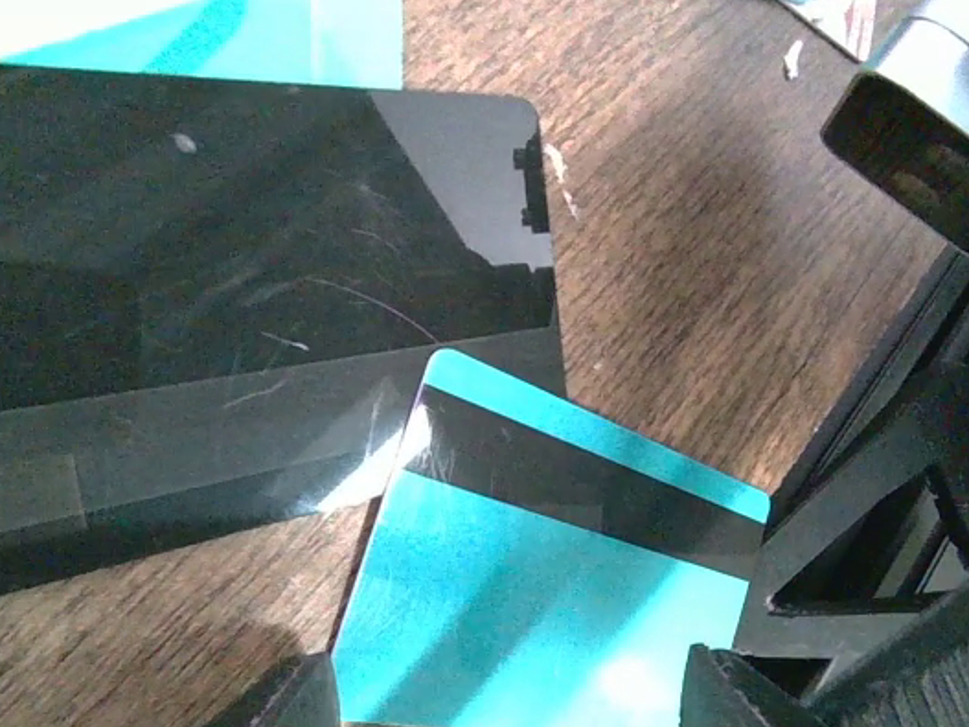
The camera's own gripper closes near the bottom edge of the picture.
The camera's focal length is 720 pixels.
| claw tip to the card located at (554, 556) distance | 3 cm. |
